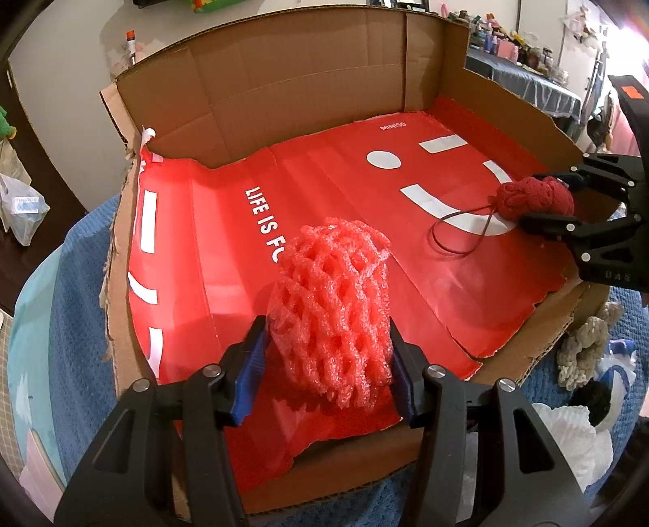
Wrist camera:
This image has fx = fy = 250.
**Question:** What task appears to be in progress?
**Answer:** Handling items in a cardboard box.

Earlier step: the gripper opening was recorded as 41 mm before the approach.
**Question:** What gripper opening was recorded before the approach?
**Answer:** The recorded gripper opening was 41 mm.

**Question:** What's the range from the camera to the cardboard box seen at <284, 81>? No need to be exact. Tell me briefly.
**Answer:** Roughly 19 centimeters.

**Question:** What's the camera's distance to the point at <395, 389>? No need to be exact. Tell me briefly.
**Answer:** Roughly 8 centimeters.

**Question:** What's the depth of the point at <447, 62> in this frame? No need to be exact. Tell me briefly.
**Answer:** Looks like 21 centimeters.

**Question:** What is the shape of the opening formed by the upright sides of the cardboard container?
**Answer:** The opening is roughly rounded, with the cardboard sides bent into a curve.

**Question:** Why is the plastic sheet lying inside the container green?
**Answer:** The plastic sheet is not green; it is red with white markings.

